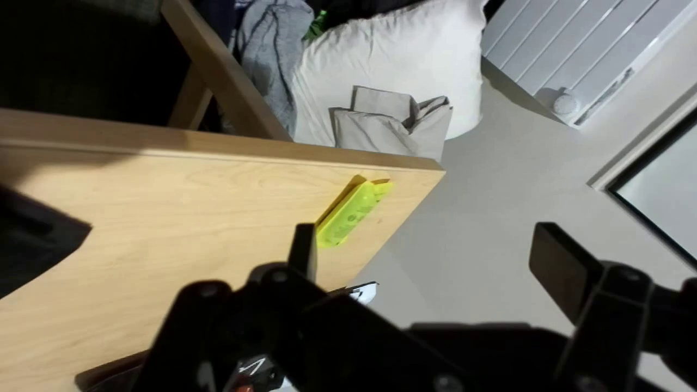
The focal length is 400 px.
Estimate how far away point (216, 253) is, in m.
0.341
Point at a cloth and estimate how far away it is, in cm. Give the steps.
Position in the image: (390, 126)
Edges: (332, 114), (447, 129)
Span in pixels = √((447 - 332)² + (129 - 114)²) = 116 px
Actual span ≈ 31.5 cm
Depth = focal length · actual span / span in pixels = 400 · 31.5 / 116 = 108.6 cm
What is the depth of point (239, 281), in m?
0.400
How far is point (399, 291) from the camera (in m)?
1.771
